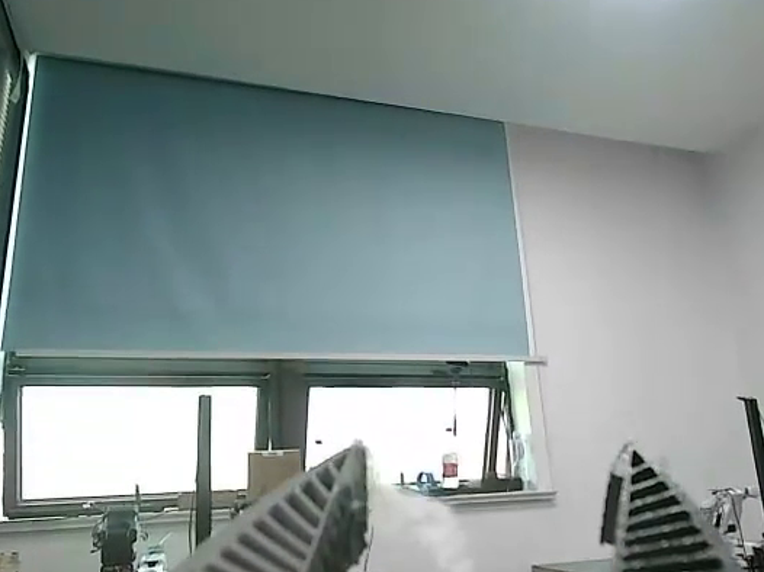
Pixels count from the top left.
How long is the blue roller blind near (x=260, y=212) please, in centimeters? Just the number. 146.4
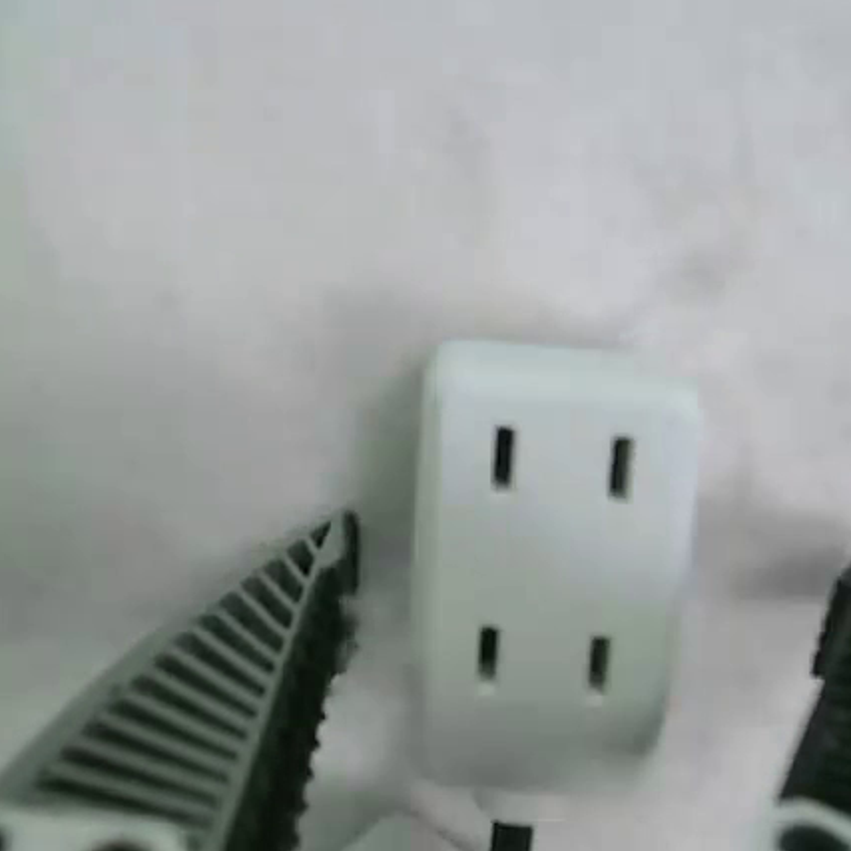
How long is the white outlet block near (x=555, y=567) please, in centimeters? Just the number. 6.0
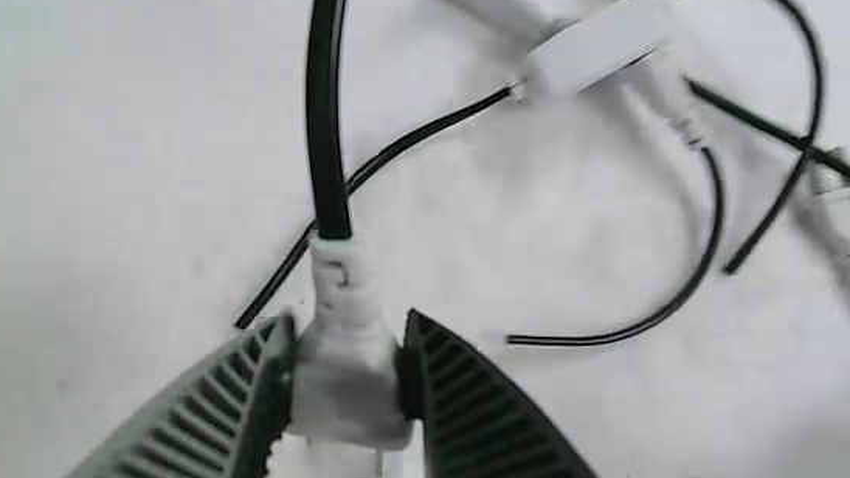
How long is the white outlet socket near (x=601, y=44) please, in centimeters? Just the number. 5.2
